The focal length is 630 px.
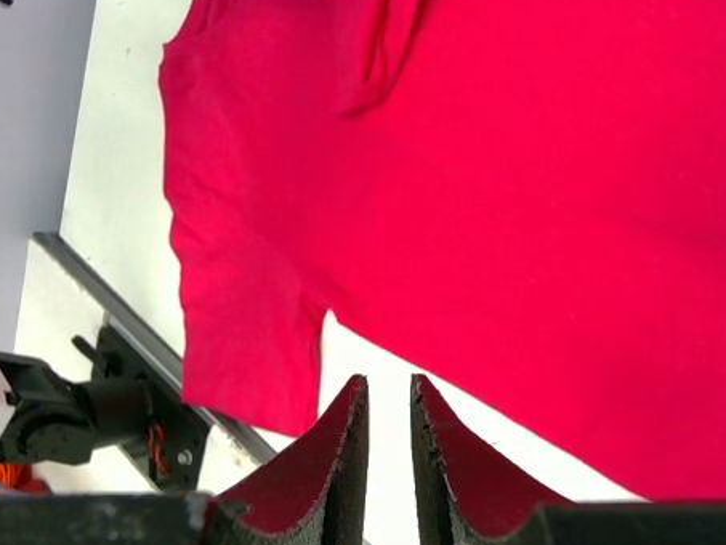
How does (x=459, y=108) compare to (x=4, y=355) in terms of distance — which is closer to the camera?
(x=459, y=108)

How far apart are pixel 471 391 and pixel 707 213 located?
0.537ft

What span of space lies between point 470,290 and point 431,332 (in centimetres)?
3.9

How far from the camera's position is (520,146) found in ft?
1.138

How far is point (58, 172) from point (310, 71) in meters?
0.445

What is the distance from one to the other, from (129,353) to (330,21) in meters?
0.377

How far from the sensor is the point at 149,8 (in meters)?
0.595

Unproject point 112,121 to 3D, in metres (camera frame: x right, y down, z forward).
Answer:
(-0.250, -0.152, 0.650)

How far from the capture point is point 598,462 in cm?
32.5

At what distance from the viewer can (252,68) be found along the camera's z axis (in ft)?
1.631

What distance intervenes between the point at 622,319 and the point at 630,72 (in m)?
0.123

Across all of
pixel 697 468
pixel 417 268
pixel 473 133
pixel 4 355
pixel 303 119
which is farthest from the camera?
pixel 4 355

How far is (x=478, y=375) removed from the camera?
14.60 inches

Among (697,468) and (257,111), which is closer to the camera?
(697,468)

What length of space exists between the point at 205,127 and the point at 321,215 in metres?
0.159

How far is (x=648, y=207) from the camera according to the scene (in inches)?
11.91

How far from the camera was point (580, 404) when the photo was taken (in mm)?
330

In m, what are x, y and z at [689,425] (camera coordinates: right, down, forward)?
(0.159, 0.074, 0.294)

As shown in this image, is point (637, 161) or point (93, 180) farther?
point (93, 180)

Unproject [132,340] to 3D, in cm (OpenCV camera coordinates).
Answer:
(-22.5, 6.7, 62.4)

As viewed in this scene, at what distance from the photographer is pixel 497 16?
35.3cm

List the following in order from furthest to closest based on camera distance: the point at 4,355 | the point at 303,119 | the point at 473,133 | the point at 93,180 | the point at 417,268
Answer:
the point at 93,180
the point at 4,355
the point at 303,119
the point at 417,268
the point at 473,133

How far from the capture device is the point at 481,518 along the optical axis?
0.223 ft
